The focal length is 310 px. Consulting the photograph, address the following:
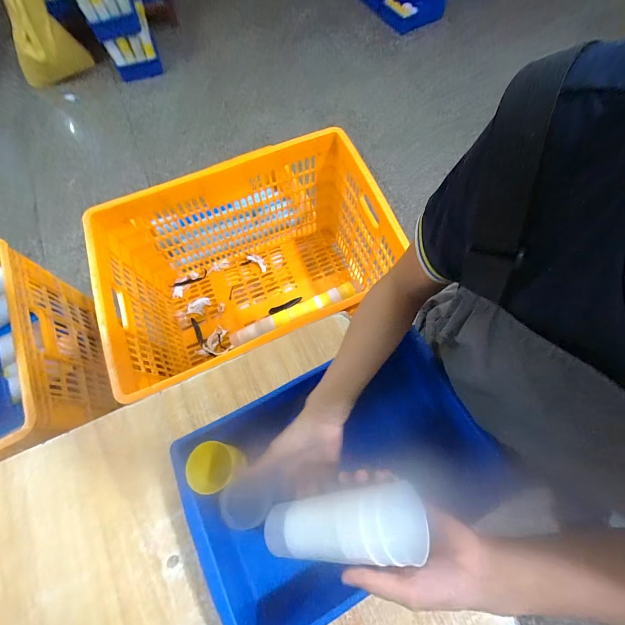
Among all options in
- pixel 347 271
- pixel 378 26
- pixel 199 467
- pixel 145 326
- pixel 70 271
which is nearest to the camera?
pixel 199 467

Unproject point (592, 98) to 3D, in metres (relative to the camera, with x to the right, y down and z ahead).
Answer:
(0.156, -0.119, 0.174)

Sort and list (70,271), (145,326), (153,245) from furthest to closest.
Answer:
(70,271) > (153,245) > (145,326)

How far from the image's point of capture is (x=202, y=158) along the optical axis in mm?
1599

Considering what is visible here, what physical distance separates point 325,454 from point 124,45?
219.2cm

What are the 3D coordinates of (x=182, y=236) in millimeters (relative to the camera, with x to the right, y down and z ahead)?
(-364, -212, 872)

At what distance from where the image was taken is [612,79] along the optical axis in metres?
0.17

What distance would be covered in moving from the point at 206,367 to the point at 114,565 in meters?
0.31

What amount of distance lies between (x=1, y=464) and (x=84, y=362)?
0.28 meters

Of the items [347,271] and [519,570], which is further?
[347,271]

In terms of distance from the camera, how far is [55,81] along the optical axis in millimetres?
1680

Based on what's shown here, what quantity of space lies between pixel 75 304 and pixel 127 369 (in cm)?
37.1

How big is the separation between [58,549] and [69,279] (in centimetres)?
137.5

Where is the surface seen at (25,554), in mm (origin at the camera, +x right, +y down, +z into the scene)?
(-431, 363, 467)

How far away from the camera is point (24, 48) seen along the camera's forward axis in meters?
1.56

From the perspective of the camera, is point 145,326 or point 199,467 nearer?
point 199,467

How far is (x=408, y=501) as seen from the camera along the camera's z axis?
304mm

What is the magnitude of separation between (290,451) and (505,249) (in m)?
0.32

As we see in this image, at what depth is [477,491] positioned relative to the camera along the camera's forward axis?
0.41m

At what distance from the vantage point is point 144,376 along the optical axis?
663mm

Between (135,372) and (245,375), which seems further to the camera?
(135,372)

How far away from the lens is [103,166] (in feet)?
5.13

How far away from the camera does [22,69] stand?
5.357ft
